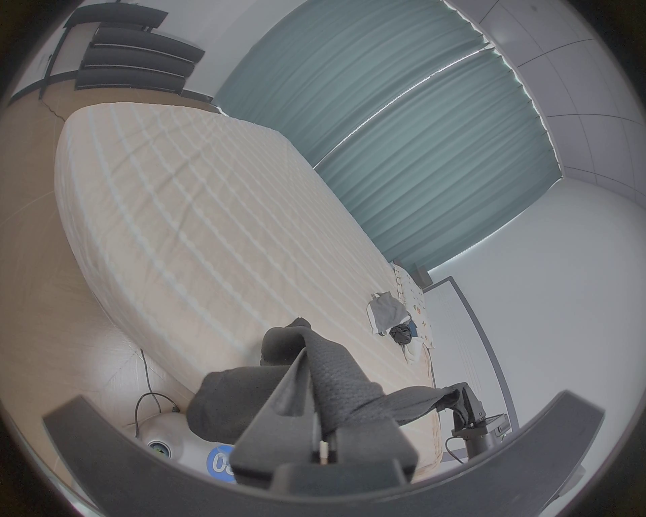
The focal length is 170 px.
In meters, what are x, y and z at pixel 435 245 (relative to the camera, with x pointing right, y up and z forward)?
(1.266, 0.142, 1.738)

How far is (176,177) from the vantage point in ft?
1.08

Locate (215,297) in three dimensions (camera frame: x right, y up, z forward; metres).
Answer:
(-0.201, -0.073, 0.293)

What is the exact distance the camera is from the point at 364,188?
5.480 ft

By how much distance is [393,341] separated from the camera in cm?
78.9

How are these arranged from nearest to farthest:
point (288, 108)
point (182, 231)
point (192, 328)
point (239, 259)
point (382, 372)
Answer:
point (192, 328)
point (182, 231)
point (239, 259)
point (382, 372)
point (288, 108)

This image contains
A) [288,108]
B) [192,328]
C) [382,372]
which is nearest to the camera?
[192,328]

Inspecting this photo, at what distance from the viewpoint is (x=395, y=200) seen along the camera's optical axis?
5.392 feet

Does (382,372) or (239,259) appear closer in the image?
(239,259)

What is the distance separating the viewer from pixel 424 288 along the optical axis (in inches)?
64.89

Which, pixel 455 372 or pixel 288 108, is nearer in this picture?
pixel 455 372

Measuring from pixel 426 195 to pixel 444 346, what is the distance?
4.530 feet

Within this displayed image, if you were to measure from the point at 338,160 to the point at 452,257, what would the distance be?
1.64 metres

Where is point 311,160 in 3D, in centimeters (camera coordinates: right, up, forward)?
(-11.2, 101.6, 166.1)

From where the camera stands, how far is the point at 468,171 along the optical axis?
128.9 cm

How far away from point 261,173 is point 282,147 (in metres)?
0.59

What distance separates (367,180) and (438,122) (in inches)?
35.95

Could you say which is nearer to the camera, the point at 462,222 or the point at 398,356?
the point at 398,356

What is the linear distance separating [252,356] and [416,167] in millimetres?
1873

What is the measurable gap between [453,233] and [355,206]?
1.13 m

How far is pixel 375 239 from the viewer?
189.4 centimetres

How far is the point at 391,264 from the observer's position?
1.63 m

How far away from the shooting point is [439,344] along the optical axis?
1076 millimetres
